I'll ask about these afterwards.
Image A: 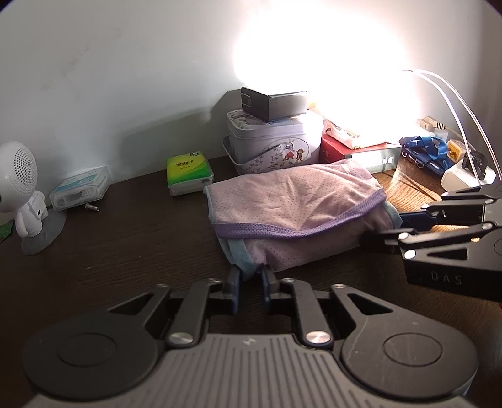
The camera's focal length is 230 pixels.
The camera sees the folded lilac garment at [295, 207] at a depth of 7.1 in.
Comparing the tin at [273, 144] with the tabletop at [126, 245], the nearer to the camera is the tabletop.
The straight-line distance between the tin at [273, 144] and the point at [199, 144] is 4.4 in.
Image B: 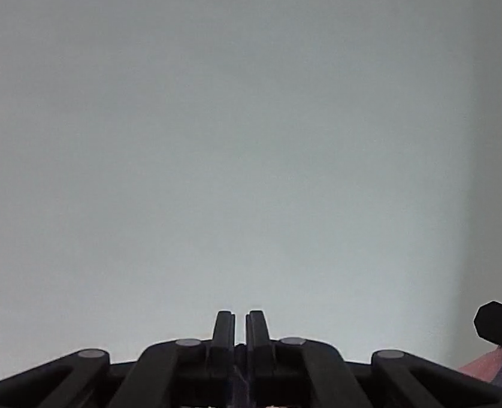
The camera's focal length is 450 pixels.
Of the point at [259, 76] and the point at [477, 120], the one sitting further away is the point at [477, 120].
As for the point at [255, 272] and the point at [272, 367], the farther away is the point at [255, 272].
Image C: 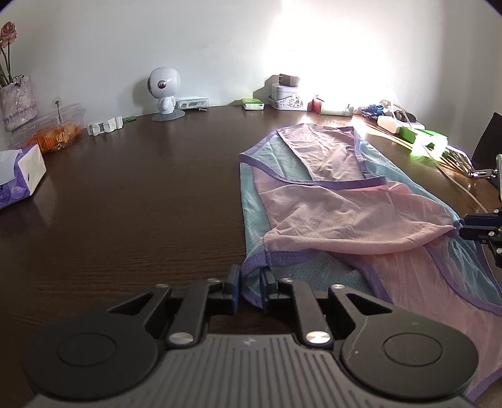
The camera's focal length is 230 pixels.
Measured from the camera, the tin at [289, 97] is 21.4 in away.
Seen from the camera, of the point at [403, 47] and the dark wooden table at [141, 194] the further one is the point at [403, 47].
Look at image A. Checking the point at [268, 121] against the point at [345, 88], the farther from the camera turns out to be the point at [345, 88].
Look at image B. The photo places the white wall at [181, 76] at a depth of 28.7 in.
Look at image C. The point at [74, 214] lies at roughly 9.2 in from the camera.
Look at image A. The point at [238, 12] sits 7.9 in from the camera.
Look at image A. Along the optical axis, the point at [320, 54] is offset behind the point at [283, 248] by 3.8 in.
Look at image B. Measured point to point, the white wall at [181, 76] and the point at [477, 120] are 28.6 in apart.
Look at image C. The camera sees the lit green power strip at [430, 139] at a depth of 17.3 in.
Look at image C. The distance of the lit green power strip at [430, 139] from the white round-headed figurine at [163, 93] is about 25.9 in.
